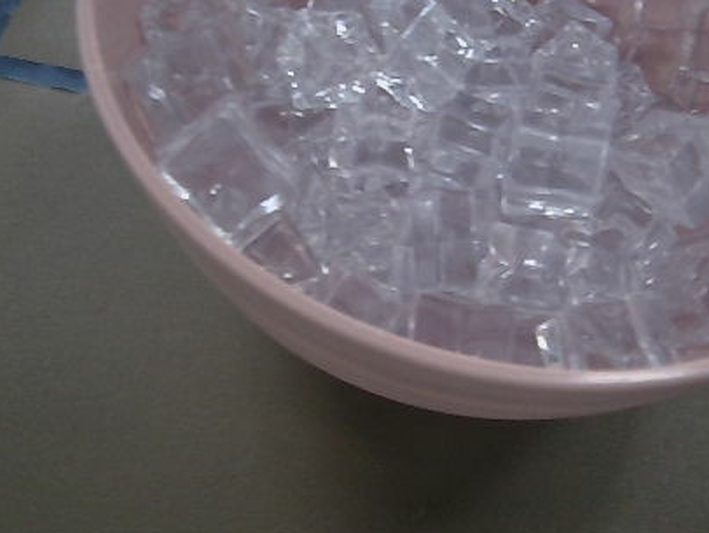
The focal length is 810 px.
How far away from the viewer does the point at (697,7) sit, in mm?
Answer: approximately 239 mm
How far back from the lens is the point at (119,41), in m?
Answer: approximately 0.186 m
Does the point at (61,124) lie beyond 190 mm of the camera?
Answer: yes
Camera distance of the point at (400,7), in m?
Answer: approximately 0.223 m
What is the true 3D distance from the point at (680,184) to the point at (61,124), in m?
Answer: approximately 0.194 m
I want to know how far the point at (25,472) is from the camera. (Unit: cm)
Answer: approximately 21.6 cm
